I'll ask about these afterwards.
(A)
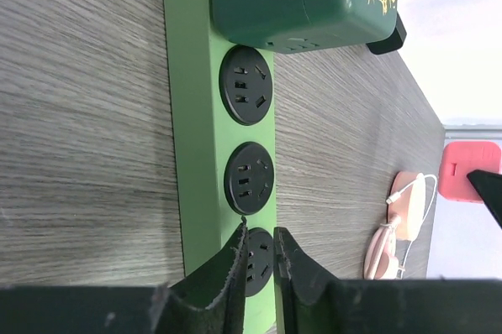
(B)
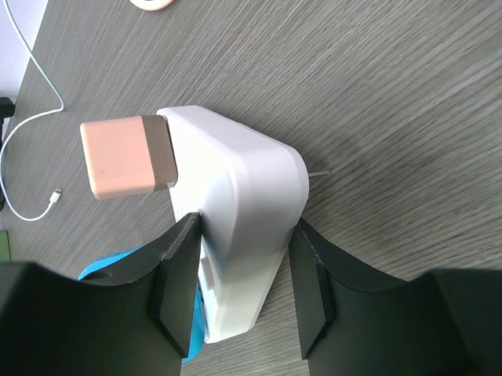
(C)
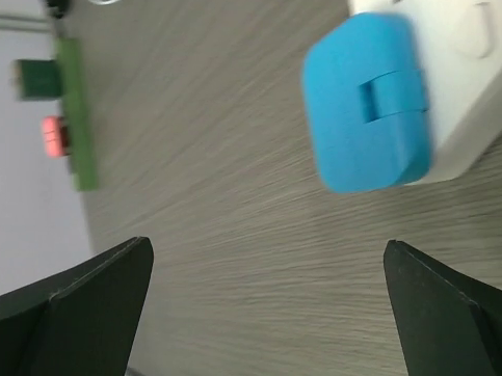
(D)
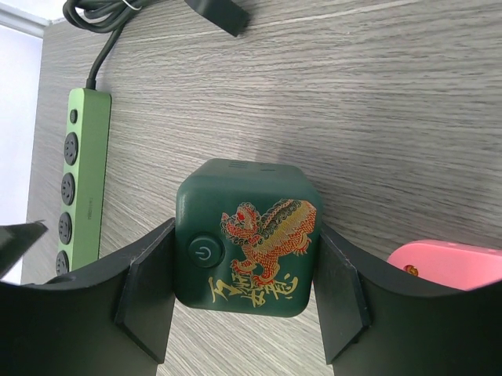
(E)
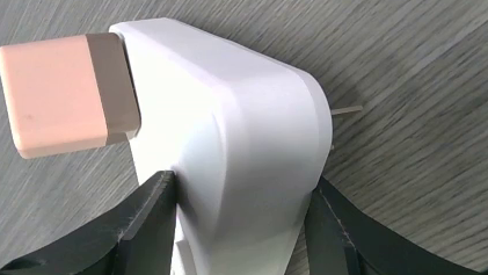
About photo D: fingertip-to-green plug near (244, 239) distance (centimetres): 3.7
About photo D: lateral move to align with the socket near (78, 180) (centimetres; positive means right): -18.1
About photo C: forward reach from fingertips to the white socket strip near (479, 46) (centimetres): 3.5
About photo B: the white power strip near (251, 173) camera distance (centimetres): 11.0
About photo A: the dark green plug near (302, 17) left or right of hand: right
